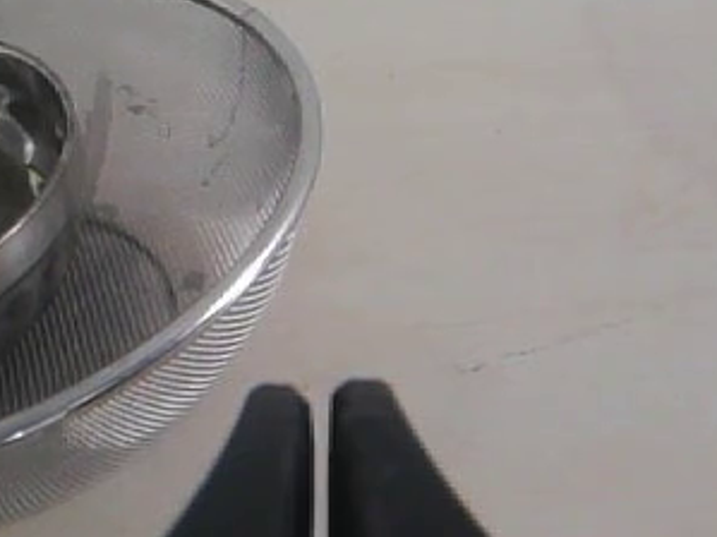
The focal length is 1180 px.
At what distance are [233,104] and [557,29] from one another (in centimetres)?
16.9

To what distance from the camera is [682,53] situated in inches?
18.39

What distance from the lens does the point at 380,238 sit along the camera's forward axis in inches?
15.72

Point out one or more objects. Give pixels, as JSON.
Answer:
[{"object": "mesh bowl", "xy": [209, 152]}]

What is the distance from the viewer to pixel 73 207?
1.124 feet

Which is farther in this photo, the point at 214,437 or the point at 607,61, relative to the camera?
the point at 607,61

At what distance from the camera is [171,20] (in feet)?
1.271

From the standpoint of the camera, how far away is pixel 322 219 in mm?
409

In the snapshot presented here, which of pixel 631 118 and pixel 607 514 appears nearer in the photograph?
pixel 607 514

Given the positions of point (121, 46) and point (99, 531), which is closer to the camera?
point (99, 531)

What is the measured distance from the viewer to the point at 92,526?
32.4 centimetres

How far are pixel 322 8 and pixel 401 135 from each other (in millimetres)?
106

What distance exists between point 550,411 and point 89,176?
175 millimetres

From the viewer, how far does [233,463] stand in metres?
0.099

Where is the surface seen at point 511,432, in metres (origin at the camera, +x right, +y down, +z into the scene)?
(0.042, 0.045, 0.335)

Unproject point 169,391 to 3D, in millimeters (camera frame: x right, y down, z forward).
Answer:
(-45, 29, 283)

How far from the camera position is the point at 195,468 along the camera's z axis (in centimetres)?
33.5

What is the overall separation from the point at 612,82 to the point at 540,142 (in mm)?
48
